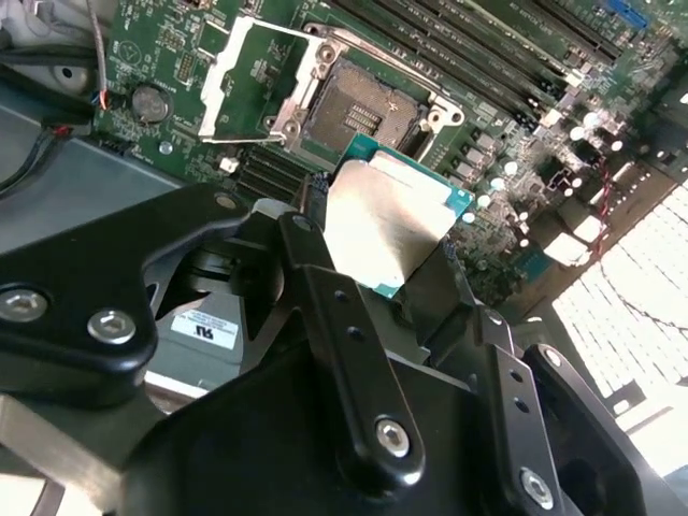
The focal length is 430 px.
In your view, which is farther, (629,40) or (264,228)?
(629,40)

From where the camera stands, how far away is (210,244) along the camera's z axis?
3.91 inches

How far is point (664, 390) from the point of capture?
18.3 centimetres

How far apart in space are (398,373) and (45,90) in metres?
0.293

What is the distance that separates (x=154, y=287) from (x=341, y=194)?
0.072 metres

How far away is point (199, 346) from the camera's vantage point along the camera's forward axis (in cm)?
19.3

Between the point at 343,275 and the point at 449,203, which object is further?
the point at 449,203

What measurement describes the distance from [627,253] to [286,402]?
25.0cm

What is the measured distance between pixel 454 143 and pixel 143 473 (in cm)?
24.5

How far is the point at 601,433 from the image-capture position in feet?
0.305

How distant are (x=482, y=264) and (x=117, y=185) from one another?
246mm

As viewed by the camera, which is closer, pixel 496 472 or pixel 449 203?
pixel 496 472

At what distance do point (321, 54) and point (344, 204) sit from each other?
124 millimetres

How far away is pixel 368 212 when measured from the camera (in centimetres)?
14.4

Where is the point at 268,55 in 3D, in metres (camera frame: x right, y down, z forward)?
(-0.041, -0.110, 0.233)

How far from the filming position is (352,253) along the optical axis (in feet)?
0.505

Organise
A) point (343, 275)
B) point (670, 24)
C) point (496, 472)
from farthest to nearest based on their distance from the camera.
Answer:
point (670, 24), point (343, 275), point (496, 472)

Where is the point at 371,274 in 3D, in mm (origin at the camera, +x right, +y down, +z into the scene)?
(11, 7, 160)

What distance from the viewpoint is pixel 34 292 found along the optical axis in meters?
0.061

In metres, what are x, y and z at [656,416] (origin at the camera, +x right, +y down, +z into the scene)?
(0.143, 0.073, 0.192)

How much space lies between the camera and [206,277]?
0.104 meters

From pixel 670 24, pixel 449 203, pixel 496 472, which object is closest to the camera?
pixel 496 472

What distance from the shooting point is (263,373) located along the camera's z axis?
71mm
